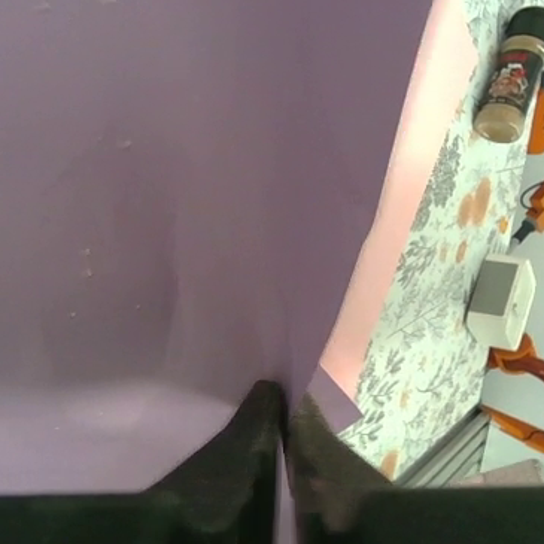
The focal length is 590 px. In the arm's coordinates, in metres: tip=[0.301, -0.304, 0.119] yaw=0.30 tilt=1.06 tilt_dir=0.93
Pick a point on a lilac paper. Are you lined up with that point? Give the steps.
Lilac paper: pixel (96, 179)
Spot straight below the gripper: (48, 324)
Error right in the image ≈ 0.022 m
Error up in the image ≈ 0.048 m
Image right, in the arm's axes = (cos(yaw), sin(yaw)) = (cos(0.30), sin(0.30)) = (0.955, 0.296)
Image up, in the arm's axes = (-sin(yaw), cos(yaw)) = (-0.296, 0.955)
Move = error right × image right + error up × image up = 0.022 × (0.955, 0.296) + 0.048 × (-0.296, 0.955) = (0.007, 0.052) m
Target = tip + move = (0.301, -0.304) + (0.007, 0.052) = (0.308, -0.252) m
Distance to move = √(0.007² + 0.052²) = 0.052 m
Lined up (within 0.02 m)? 0.052 ≥ 0.02, so no
